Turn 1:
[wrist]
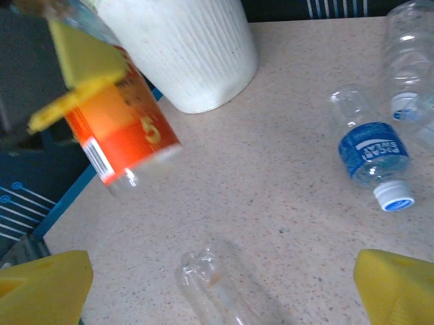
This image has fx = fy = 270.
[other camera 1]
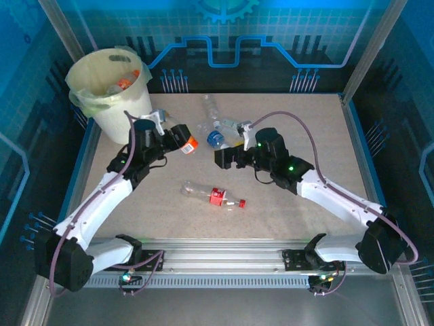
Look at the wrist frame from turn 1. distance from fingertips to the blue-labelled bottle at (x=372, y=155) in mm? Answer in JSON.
{"result_mm": 246}
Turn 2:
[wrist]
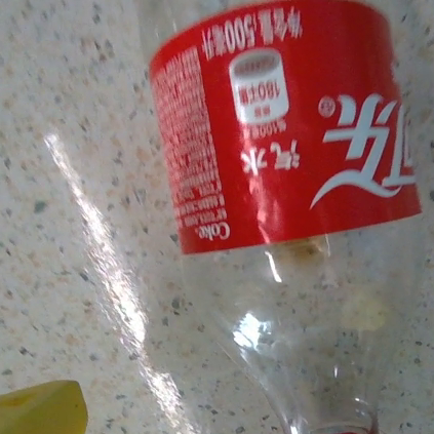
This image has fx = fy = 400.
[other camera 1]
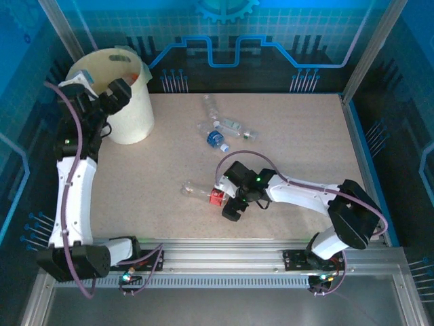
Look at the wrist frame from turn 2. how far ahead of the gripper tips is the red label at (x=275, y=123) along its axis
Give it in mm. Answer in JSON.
{"result_mm": 10}
